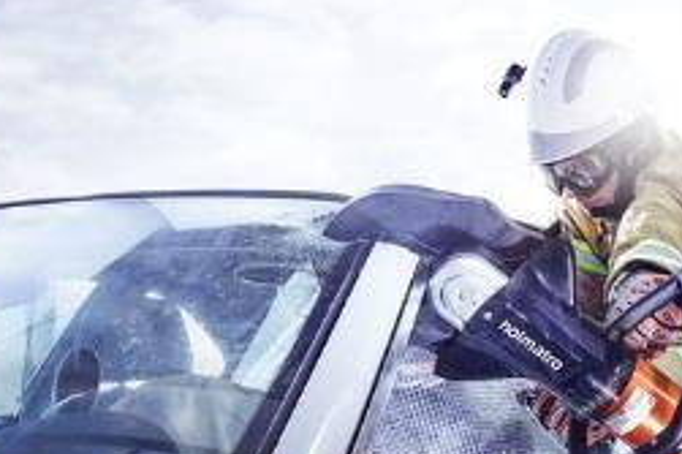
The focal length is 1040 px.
Input: Depth of the spot at pixel (520, 341) from the viewer?
A. 0.70 m B. 0.25 m C. 0.42 m D. 1.18 m
Output: D
Input: Quick check: how far is the protective glove at pixel (656, 322) from the spot at pixel (476, 422)?
A. 0.30 m B. 0.56 m
Output: A
Input: Which one is more in the foreground, the spot at pixel (528, 308) or the spot at pixel (417, 428)?
A. the spot at pixel (417, 428) B. the spot at pixel (528, 308)
Output: B
Input: How much distance separates the camera from the protective glove at pixel (656, 322)?
A. 2.61 m B. 1.54 m
Output: B
Input: At what distance from the camera does the spot at pixel (476, 422) appear?
A. 1.53 m B. 4.97 m C. 2.76 m
Output: A
